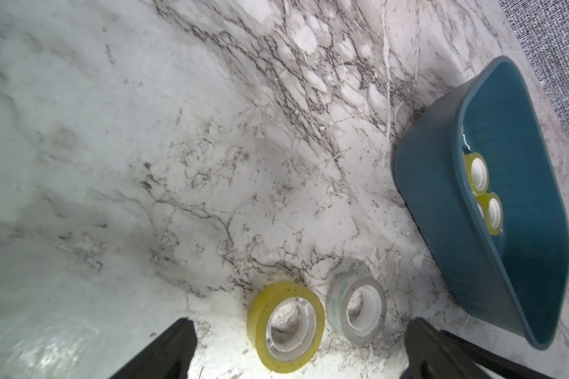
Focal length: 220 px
Pulling the teal storage box seen at (505,274) toward the side edge of the photo it's closest to: right or left?
Options: right | left
right
After a horizontal flip (left swapped with right), which half of the image would the part of the teal storage box seen at (505,274) be in, left or right?
Options: left | right
left
